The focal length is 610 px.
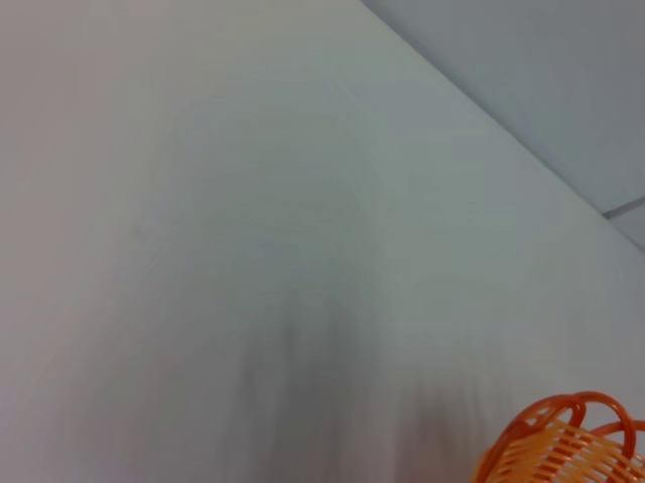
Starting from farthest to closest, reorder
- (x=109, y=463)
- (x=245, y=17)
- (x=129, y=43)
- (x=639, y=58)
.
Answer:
(x=639, y=58), (x=245, y=17), (x=129, y=43), (x=109, y=463)

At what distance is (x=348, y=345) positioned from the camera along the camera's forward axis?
0.25 m

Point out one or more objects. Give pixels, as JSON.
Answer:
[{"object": "basket", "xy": [564, 447]}]

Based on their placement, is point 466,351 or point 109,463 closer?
point 109,463

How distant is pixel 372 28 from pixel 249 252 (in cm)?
21.5

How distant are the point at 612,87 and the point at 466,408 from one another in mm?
267

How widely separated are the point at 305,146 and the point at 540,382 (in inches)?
7.60

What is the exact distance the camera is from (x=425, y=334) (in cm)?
29.0

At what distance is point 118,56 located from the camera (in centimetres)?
22.5

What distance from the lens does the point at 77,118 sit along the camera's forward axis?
0.20 m

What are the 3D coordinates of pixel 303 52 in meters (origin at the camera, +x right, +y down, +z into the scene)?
(-0.006, -0.099, 0.317)

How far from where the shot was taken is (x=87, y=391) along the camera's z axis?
167 mm

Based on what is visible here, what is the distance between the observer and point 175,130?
230 millimetres

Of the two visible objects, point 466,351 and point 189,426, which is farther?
point 466,351

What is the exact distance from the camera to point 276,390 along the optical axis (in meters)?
0.21

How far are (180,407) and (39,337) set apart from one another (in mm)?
46

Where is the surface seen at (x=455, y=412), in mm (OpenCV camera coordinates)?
(63, 77, 282)

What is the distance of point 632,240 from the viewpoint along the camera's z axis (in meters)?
0.59
